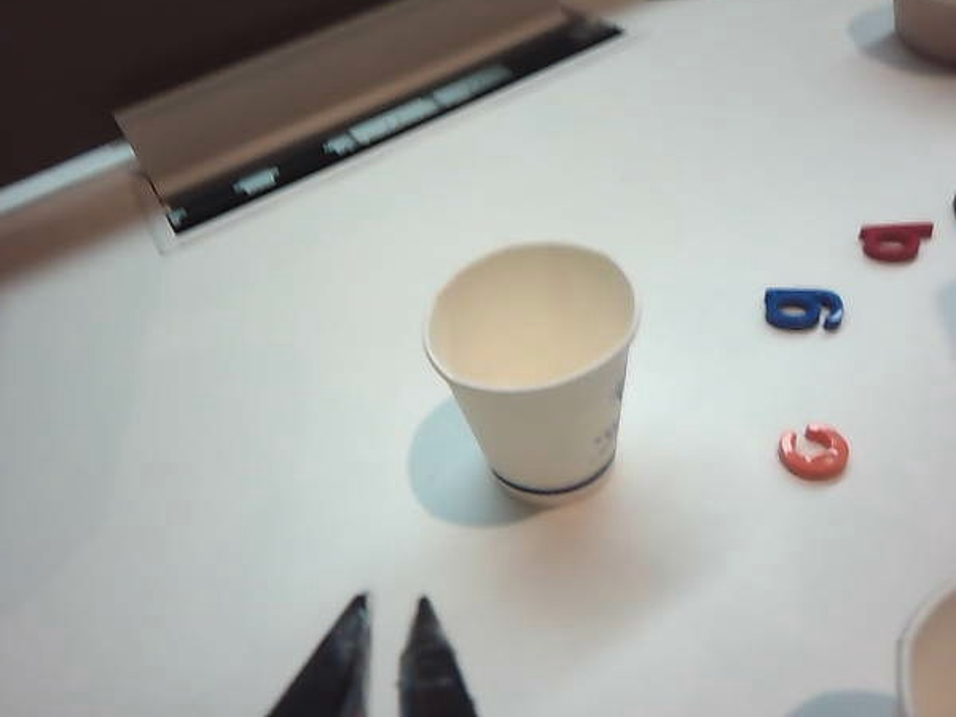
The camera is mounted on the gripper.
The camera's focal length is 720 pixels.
1. Measure the gap from the fingertips to the cup.
0.204 m
2. In which lateral direction, left or right, does the blue letter sit relative to the gripper?
right
3. How far ahead of your fingertips is the blue letter, counting only the way the gripper faces?
0.232 m
